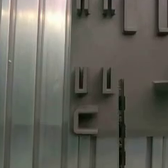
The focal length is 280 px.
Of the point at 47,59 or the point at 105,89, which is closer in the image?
the point at 105,89

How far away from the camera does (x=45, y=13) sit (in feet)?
1.30

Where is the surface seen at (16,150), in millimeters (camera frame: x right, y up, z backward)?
(-92, -92, -394)

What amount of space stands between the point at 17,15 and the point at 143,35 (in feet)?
0.58

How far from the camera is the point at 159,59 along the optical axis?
1.257 ft

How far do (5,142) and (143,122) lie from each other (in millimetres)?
192

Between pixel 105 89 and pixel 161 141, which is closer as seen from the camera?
pixel 105 89

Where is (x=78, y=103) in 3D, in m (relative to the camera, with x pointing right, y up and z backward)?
(-0.006, -0.026, -0.388)

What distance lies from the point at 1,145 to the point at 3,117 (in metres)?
0.04

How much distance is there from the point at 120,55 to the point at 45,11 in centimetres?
12.3

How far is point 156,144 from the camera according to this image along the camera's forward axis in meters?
0.39

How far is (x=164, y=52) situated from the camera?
38.3 centimetres

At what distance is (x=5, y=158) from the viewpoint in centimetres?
39.4

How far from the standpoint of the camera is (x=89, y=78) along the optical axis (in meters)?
0.39

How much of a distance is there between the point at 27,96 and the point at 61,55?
0.245 feet

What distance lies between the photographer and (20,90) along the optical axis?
15.58 inches

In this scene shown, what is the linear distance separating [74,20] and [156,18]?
11.4 cm

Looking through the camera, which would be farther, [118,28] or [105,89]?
[118,28]

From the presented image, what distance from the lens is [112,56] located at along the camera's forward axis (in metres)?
0.39

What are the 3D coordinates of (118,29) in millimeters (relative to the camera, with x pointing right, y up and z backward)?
(47, 76, -387)

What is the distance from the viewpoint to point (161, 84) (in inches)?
14.44
